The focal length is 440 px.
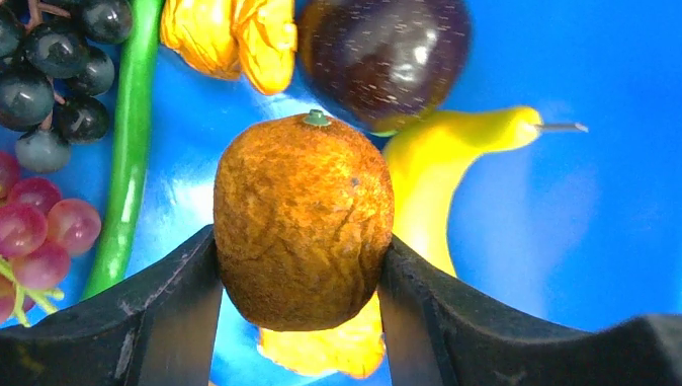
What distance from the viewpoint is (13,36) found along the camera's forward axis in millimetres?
123

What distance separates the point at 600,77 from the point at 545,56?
0.062ft

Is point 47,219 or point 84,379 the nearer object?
point 84,379

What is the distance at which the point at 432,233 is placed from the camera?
201 mm

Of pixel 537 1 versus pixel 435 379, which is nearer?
pixel 435 379

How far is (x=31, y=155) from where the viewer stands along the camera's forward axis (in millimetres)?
147

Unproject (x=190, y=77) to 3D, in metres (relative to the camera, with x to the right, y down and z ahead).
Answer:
(-0.062, -0.047, 0.174)

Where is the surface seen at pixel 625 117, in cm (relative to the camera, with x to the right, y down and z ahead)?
(8.0, -2.1, 12.8)

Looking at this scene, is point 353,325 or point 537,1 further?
point 353,325

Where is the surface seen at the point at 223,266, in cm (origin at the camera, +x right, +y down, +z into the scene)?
(-3.3, 2.1, 12.1)

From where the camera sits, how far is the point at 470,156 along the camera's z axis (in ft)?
0.56

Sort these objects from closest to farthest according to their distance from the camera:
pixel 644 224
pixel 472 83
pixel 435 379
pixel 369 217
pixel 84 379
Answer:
1. pixel 84 379
2. pixel 435 379
3. pixel 369 217
4. pixel 644 224
5. pixel 472 83

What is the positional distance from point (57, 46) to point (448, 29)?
12.4 centimetres

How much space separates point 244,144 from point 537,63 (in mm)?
100

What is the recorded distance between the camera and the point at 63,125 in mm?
150

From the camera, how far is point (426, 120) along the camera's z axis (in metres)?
0.18

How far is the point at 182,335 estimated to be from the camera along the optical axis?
94 mm

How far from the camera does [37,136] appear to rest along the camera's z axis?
0.481 feet

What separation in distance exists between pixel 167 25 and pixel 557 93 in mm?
134

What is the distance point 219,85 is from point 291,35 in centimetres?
4.9

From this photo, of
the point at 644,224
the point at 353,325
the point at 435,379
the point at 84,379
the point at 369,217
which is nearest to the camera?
the point at 84,379

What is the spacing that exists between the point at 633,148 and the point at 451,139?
58 millimetres

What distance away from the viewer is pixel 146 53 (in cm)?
15.3
